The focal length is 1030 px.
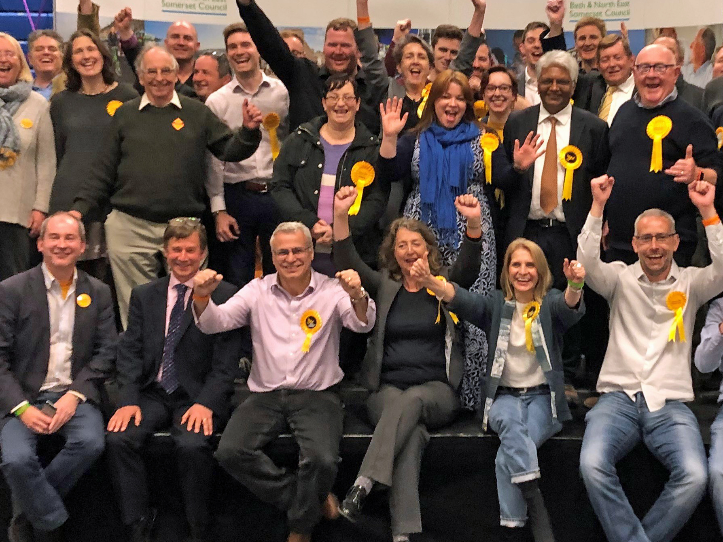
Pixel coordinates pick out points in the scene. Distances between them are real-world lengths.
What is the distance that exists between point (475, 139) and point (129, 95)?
1.53 m

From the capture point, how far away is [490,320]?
369 centimetres

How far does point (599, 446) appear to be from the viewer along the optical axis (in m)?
3.34

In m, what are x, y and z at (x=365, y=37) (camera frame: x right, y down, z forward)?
(0.02, -1.07, 4.75)

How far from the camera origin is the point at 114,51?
5396 mm

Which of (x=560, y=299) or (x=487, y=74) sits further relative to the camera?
(x=487, y=74)

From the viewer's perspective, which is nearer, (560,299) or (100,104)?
(560,299)

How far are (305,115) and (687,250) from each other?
73.2 inches

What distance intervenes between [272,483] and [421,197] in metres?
1.24

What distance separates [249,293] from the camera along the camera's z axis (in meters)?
3.75

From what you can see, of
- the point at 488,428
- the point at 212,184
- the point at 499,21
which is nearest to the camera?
the point at 488,428

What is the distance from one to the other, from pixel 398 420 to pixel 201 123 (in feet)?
5.17

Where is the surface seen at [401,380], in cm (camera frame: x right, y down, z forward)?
(15, 40, 375)

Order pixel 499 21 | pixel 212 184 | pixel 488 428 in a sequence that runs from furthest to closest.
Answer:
pixel 499 21 > pixel 212 184 > pixel 488 428

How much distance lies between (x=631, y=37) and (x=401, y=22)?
222cm

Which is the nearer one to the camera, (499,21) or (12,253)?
(12,253)

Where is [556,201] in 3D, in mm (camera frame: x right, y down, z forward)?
(762, -271, 3972)

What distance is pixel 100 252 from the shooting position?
4.47m

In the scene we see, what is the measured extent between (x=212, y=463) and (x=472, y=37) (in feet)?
7.25

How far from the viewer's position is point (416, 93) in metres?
4.54

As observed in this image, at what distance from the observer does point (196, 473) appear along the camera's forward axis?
364cm

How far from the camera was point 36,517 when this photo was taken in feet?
11.9

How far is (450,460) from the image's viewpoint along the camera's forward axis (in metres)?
3.64
